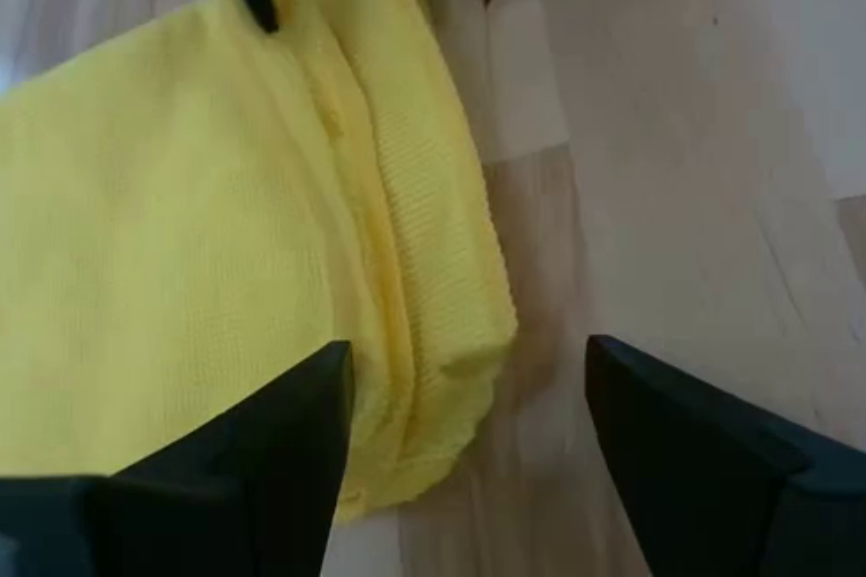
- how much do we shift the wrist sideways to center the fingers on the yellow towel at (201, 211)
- Centering the tool tip on the yellow towel at (201, 211) calls for a sideways translation of 6.6 centimeters to the left.
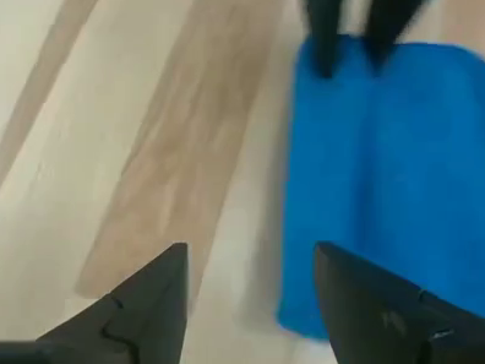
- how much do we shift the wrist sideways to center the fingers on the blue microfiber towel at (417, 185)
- Centering the tool tip on the blue microfiber towel at (417, 185) calls for a sideways translation of 8.1 centimeters to the right.
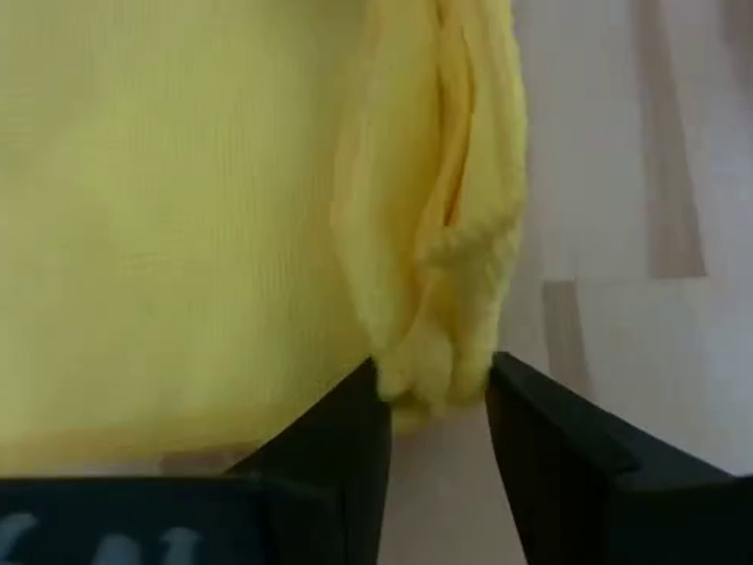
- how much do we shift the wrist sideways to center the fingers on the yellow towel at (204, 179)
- Centering the tool tip on the yellow towel at (204, 179) calls for a sideways translation of 5.6 centimeters to the left.
